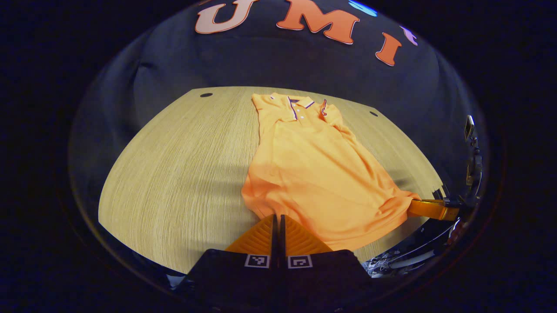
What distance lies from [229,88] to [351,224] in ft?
2.372

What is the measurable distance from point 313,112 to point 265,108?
0.531 ft

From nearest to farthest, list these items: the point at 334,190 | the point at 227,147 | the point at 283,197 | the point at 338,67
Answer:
the point at 283,197, the point at 334,190, the point at 227,147, the point at 338,67

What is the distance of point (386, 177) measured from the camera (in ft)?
0.818

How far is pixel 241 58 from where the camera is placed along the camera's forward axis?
18.31 inches

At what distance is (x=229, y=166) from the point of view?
9.51 inches

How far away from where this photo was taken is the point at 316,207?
19.5 cm

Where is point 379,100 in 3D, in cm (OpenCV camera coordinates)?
(65.2, -43.0, 64.4)

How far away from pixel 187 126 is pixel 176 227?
0.293 m

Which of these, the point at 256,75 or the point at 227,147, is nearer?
the point at 227,147

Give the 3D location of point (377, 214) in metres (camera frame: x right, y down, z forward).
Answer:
(0.176, 0.113, 0.183)

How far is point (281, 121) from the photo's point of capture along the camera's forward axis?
35.6cm

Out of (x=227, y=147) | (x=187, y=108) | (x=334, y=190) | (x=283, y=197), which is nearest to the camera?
(x=283, y=197)

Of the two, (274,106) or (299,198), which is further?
(274,106)

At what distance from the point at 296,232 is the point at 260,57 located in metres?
0.712

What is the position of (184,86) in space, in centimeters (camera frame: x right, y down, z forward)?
(-50.5, -44.7, 52.2)

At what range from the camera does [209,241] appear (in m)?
0.142

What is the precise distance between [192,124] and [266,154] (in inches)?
9.58

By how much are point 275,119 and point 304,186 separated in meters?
0.222

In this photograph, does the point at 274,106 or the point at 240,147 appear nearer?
the point at 240,147

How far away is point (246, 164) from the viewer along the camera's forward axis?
25.0cm

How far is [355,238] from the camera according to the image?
159 millimetres

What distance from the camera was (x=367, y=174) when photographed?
0.823 feet
